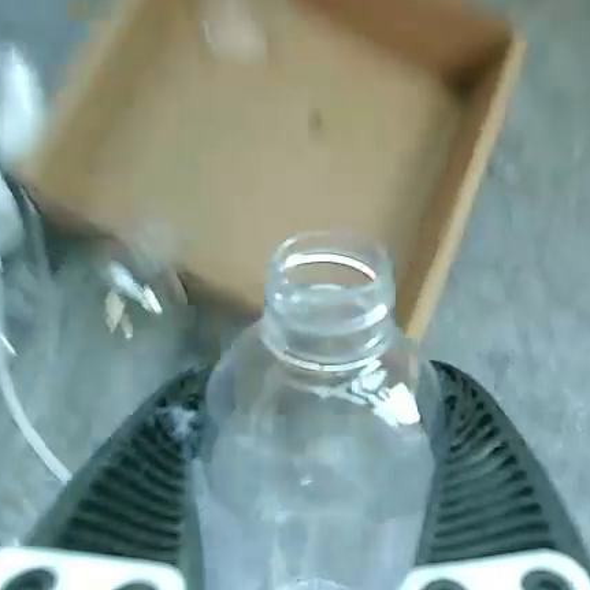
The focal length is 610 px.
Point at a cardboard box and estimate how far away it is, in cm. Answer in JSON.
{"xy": [364, 127], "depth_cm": 28.8}
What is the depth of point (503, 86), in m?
0.261
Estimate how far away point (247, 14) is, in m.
0.289
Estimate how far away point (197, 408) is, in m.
0.102
